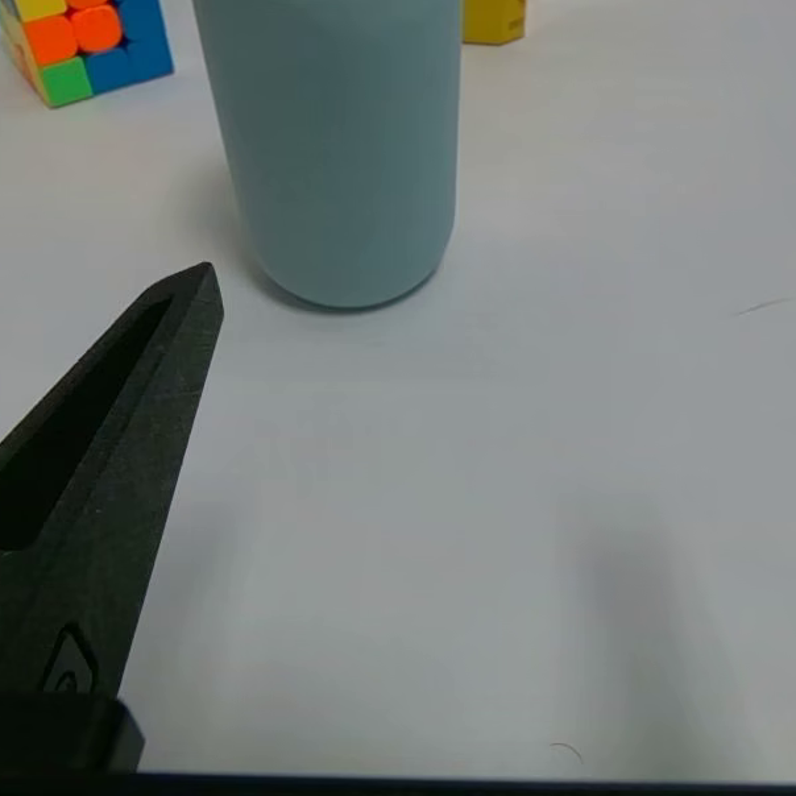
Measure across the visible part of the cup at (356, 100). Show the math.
Actual size: about 6.5 cm
Edges: (213, 95), (459, 105)
Apparent size = sqrt((459 - 213)^2 + (105 - 95)^2) = 246 px
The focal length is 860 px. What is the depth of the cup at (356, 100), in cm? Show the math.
Depth = focal length * actual size / apparent size = 860 * 6.5 / 246 = 22.7 cm
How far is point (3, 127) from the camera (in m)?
0.344
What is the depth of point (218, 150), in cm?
33.4
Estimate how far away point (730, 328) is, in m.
0.266
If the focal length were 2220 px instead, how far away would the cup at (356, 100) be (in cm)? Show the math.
Depth = focal length * actual size / apparent size = 2220 * 6.5 / 246 = 58.7 cm
